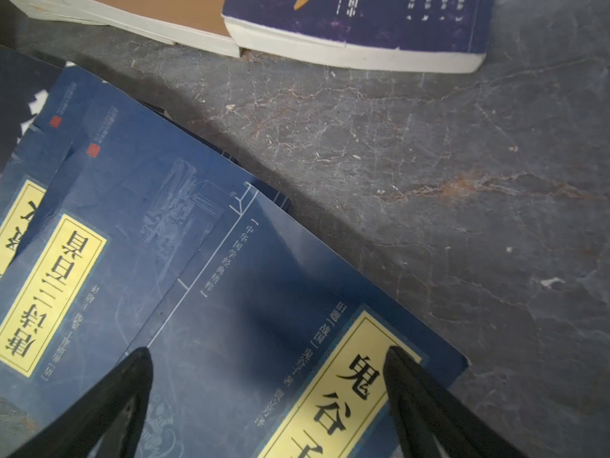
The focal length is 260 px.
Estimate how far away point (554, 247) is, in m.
0.120
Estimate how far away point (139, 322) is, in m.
0.146
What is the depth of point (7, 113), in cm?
19.2
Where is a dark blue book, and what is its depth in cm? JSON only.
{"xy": [142, 191], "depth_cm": 15.3}
